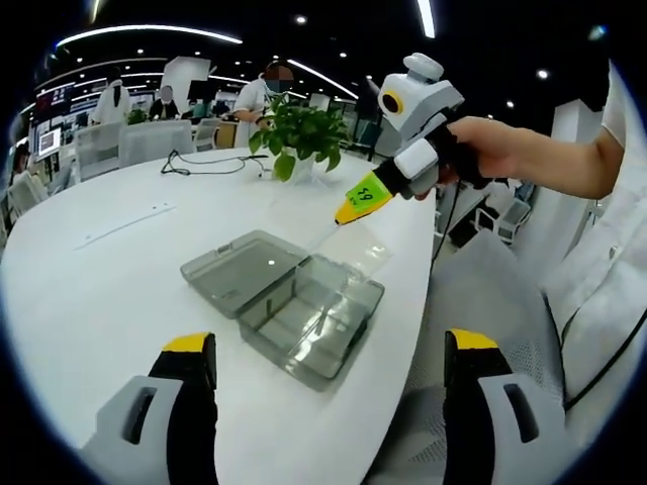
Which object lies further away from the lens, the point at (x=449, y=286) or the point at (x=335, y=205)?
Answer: The point at (x=335, y=205), by depth.
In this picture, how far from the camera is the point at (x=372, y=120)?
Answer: It's roughly 71.1 inches from the lens.
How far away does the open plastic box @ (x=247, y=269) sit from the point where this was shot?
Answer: It's roughly 11.0 inches from the lens.
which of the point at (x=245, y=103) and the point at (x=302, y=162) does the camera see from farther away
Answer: The point at (x=245, y=103), I'd say.
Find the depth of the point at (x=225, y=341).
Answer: Roughly 7.9 inches from the viewpoint.
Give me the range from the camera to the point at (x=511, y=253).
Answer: 9.7 inches from the camera.
